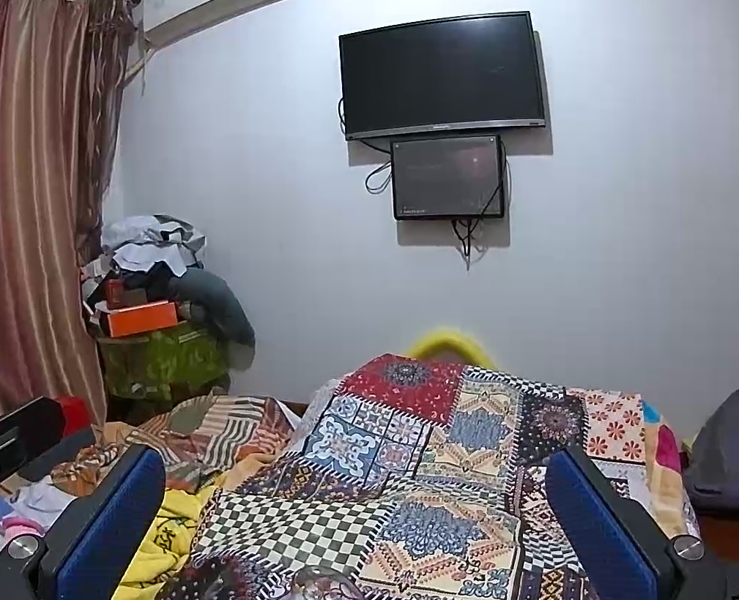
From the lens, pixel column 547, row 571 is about 41.4 centimeters away.
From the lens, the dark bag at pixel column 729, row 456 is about 109.6 centimeters away.
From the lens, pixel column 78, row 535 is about 7.1 centimeters away.
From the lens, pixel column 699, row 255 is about 129.3 centimeters away.
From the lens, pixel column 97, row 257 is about 200.9 centimeters away.
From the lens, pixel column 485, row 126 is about 144.4 centimeters away.
